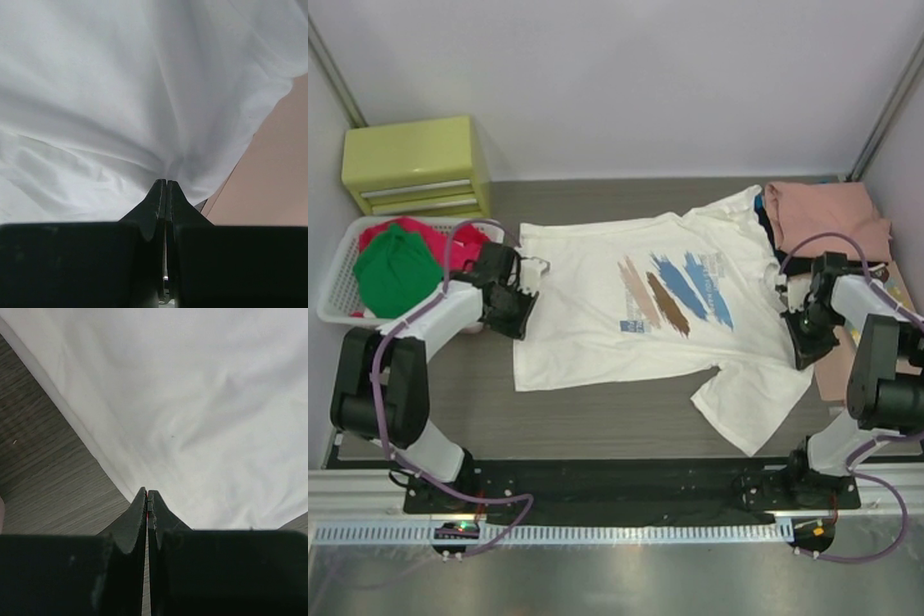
**Estimate how far from the lens the white cloth at column 126, row 96 is. No need to be exact.**
12 centimeters

**Estimate how far from the lens the point at column 146, row 70 is. No need to be exact.**
11 centimeters

**Estimate how far from the lens the point at column 12, row 230 is. No need to be exact.**
4 centimeters

**Estimate how far from the lens the point at column 59, row 129 is. No need to be exact.**
14 centimeters

